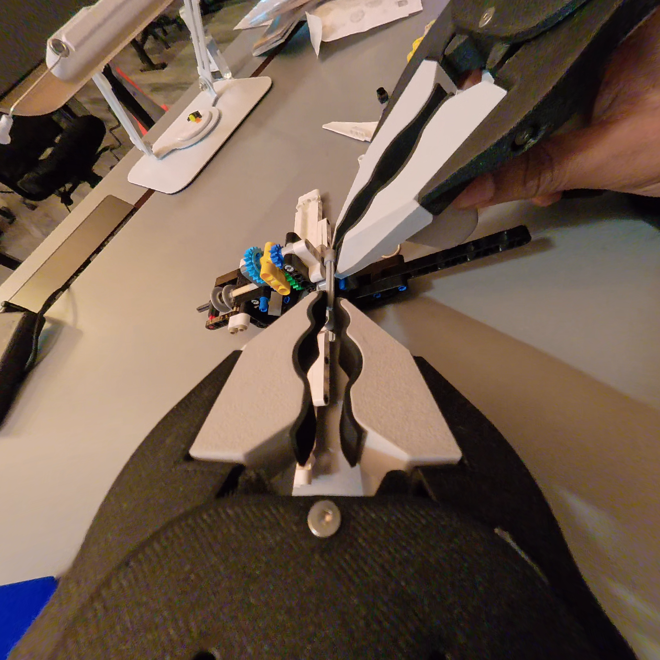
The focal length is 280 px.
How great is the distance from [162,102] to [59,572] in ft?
12.209

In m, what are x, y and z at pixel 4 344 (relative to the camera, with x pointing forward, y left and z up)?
(0.292, 0.343, -0.015)

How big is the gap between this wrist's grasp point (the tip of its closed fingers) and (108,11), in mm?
328

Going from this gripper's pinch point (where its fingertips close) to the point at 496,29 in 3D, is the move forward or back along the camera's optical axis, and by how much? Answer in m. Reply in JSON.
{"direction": "back", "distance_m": 0.059}

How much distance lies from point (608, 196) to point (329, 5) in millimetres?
438

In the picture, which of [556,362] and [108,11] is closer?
[556,362]

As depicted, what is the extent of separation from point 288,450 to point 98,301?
0.361 metres

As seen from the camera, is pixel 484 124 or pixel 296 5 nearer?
pixel 484 124

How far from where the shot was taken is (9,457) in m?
0.258

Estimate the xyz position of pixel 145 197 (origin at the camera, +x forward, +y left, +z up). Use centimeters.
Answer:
(38.8, 25.9, 18.5)

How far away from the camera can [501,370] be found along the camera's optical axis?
0.150 metres

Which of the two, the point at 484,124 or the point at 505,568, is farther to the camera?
the point at 484,124

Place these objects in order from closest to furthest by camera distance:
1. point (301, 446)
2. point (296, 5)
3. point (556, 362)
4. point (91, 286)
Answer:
point (301, 446) → point (556, 362) → point (91, 286) → point (296, 5)

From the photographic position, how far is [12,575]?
0.204m

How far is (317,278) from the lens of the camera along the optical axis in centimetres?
15.5

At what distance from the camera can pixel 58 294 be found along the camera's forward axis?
350mm

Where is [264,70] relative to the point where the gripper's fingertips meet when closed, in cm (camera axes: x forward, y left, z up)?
(26.5, 9.8, 37.6)

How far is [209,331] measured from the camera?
237mm

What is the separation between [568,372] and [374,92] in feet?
1.069

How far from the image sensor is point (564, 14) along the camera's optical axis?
0.257 feet

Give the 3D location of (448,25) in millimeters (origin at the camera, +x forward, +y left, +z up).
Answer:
(119, -51, 131)

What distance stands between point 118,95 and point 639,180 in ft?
7.026

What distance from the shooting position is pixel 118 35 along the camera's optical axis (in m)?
0.251

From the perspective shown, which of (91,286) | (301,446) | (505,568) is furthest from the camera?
(91,286)

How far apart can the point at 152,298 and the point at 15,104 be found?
0.586 ft

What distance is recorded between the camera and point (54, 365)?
0.968ft

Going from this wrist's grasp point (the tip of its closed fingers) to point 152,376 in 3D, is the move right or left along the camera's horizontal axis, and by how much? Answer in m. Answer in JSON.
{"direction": "left", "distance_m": 0.153}
